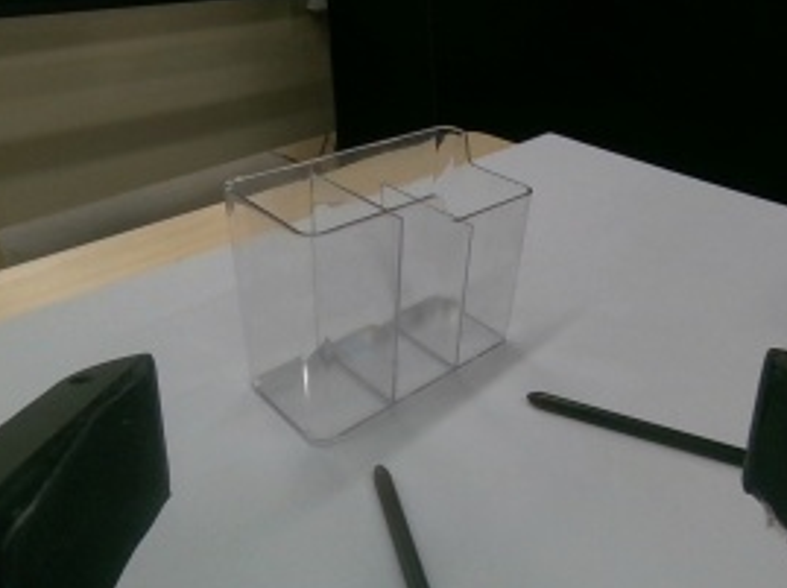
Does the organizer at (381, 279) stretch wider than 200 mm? No.
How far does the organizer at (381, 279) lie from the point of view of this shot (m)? 0.247 m.
